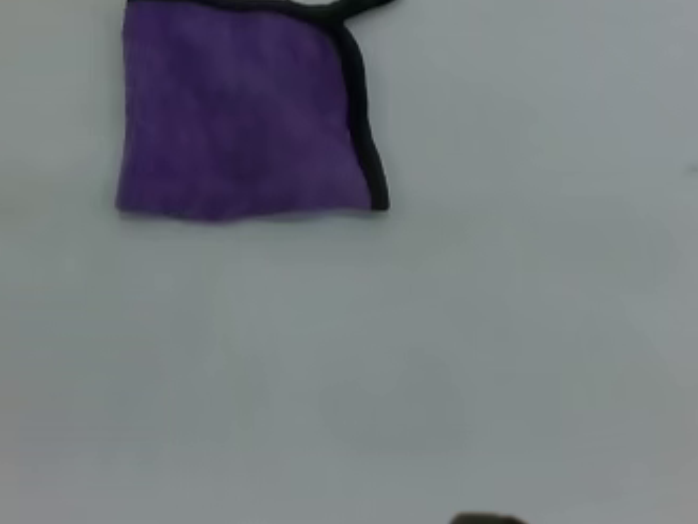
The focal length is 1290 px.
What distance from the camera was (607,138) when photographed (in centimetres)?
58.0

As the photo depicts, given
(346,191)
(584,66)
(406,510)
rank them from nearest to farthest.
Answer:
(406,510)
(346,191)
(584,66)

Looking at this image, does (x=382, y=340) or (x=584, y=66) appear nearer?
(x=382, y=340)

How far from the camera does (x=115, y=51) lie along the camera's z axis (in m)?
0.590

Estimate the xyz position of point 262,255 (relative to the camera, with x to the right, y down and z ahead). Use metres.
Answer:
(-0.036, -0.003, 0.539)

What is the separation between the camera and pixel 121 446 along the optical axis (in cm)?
49.3

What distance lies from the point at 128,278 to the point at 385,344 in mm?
109

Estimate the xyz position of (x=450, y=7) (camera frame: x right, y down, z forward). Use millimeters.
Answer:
(48, -121, 615)

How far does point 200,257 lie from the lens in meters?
0.538

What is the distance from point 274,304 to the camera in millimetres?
528

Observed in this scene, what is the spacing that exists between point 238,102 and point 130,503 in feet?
0.607

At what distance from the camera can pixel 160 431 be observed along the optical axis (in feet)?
1.631

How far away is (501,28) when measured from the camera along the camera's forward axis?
610 millimetres

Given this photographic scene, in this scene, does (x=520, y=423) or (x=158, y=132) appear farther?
(x=158, y=132)

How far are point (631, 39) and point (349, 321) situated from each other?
202 millimetres

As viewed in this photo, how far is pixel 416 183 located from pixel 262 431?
13.4 centimetres

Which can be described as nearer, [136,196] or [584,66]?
[136,196]

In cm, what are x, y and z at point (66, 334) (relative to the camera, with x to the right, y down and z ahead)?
(-11.4, 2.9, 51.6)

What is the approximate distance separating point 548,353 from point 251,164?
14.8 cm

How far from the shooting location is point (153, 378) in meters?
0.508

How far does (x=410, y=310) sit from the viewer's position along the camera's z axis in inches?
20.89

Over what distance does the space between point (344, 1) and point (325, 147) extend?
0.301 feet

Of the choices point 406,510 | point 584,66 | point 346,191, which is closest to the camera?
point 406,510
